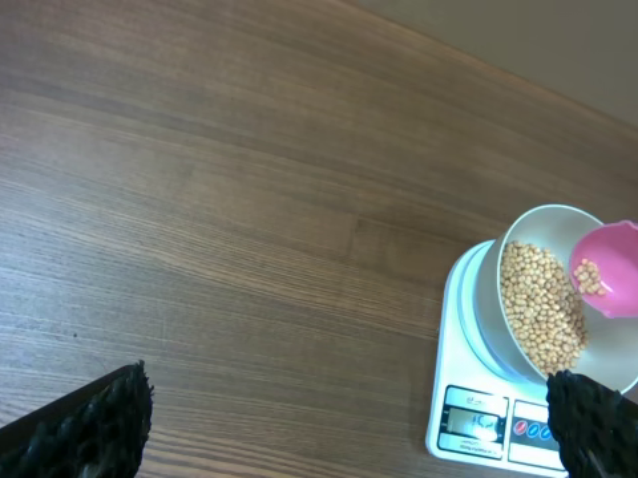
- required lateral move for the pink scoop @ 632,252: Right.
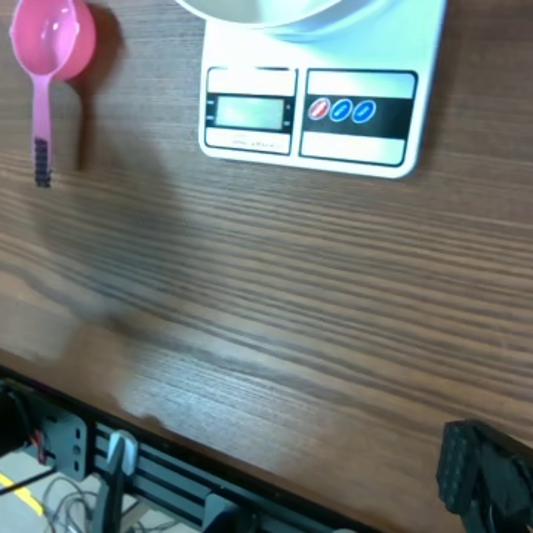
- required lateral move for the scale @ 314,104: Right.
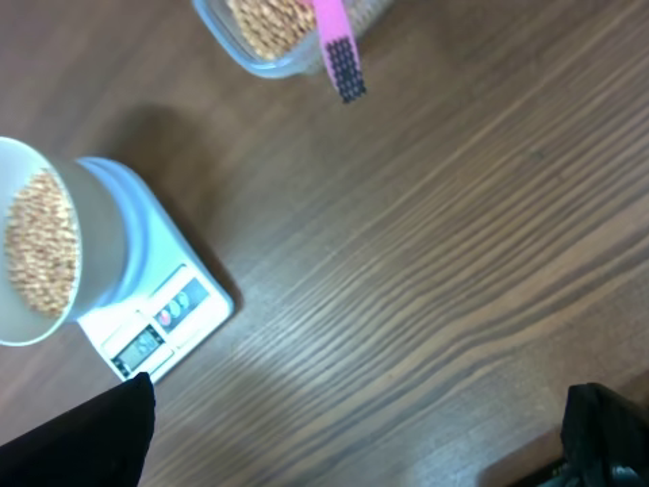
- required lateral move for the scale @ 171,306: Left.
